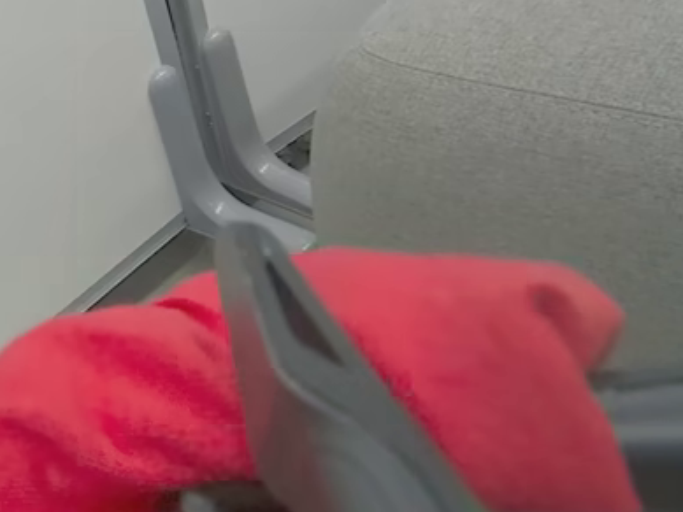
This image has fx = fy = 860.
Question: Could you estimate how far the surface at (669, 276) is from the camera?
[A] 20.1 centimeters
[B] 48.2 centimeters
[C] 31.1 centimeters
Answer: B

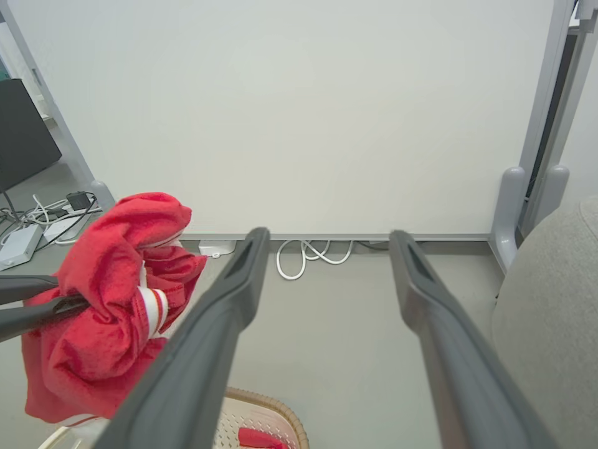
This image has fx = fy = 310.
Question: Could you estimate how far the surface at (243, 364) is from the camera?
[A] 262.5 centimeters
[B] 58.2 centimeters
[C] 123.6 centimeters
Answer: B

